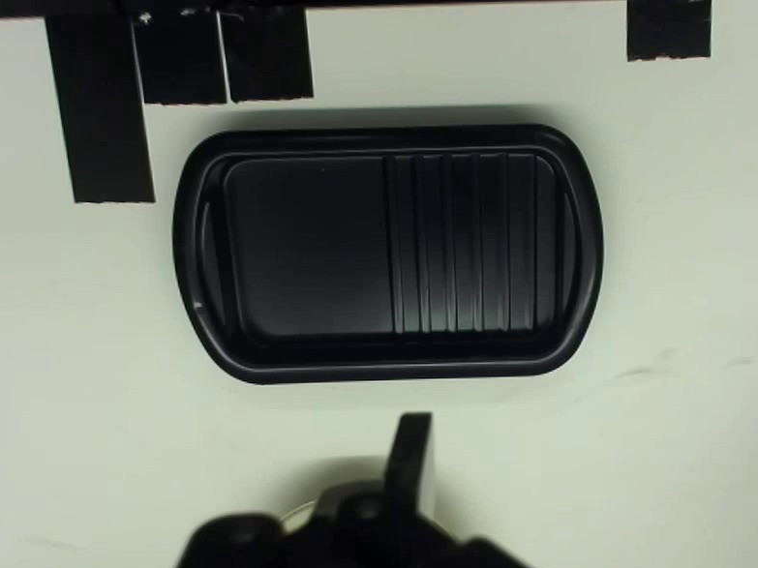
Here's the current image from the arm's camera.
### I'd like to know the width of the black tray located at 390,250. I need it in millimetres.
Roughly 150 mm.

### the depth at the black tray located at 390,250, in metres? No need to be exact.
Roughly 0.44 m.

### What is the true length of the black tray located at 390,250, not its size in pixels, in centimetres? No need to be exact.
Roughly 25 cm.

